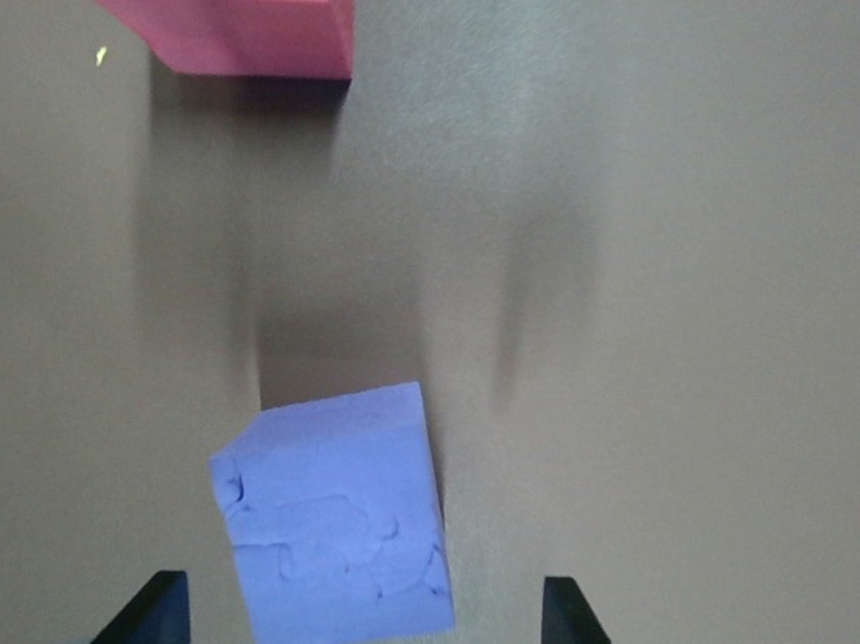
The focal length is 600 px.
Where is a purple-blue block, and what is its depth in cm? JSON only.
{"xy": [325, 489], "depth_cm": 16.5}
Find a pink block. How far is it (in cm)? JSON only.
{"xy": [201, 38], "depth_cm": 16.7}
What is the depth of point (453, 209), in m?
0.207
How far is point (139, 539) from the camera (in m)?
0.231
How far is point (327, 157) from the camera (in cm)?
20.4
